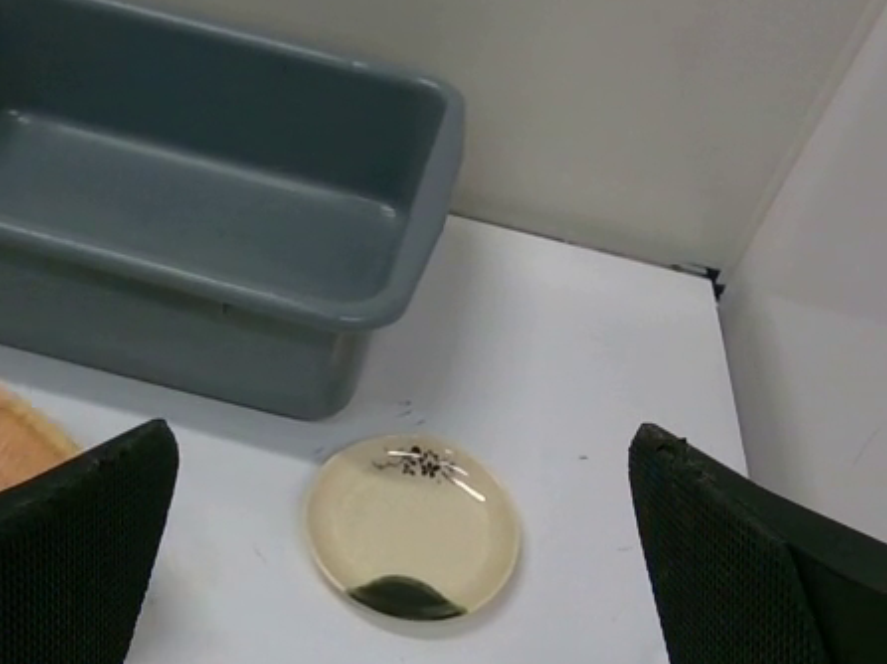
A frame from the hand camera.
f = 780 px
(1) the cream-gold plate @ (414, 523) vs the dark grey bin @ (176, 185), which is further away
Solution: The dark grey bin
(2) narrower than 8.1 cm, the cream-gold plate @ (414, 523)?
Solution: No
